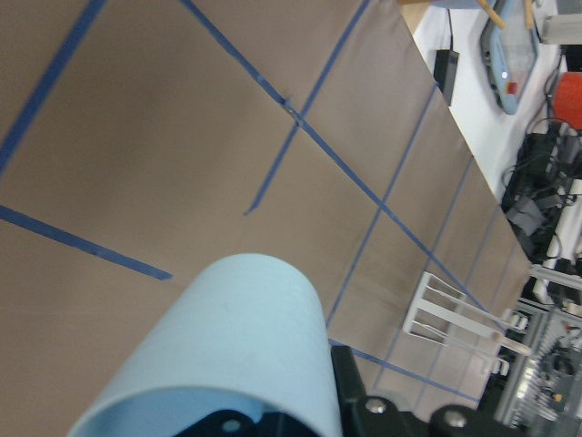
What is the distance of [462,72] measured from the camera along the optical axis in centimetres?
90.0

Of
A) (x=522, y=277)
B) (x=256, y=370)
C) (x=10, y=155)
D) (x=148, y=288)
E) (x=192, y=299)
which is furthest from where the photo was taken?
(x=522, y=277)

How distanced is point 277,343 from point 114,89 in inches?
12.68

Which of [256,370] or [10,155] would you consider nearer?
[256,370]

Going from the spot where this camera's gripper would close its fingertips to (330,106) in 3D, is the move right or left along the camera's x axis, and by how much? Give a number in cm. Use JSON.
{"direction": "right", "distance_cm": 3.3}

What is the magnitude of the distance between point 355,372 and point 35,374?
35.2cm

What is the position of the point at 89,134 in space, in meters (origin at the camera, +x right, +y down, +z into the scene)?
(-0.176, -0.071, 0.359)

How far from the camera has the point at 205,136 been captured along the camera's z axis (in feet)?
1.41

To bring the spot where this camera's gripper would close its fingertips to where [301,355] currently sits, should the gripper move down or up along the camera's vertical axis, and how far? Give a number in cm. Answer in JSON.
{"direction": "up", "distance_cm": 1.8}

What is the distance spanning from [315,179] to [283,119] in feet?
0.30

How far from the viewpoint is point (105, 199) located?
37.9 centimetres

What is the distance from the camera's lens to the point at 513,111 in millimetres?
1049

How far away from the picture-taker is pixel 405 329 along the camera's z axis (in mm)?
762

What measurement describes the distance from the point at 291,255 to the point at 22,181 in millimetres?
307

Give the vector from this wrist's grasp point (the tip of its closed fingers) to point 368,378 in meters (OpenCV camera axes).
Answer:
(0.114, 0.215, 0.557)

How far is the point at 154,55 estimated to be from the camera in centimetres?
38.1

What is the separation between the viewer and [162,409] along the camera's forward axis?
150 millimetres

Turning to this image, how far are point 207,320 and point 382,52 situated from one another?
1.766 ft

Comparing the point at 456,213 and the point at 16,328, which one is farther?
the point at 456,213

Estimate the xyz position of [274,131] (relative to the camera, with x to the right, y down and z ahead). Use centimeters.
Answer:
(-2.4, -9.9, 48.6)

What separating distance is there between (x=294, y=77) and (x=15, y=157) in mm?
294

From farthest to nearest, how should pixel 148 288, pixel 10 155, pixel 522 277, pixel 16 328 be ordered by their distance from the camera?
pixel 522 277 → pixel 148 288 → pixel 16 328 → pixel 10 155

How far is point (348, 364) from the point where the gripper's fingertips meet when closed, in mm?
22

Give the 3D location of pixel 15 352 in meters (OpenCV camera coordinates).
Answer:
(-0.237, 0.115, 0.356)

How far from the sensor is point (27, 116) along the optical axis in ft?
1.08

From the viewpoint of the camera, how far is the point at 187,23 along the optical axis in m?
0.40

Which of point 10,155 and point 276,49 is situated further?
point 276,49
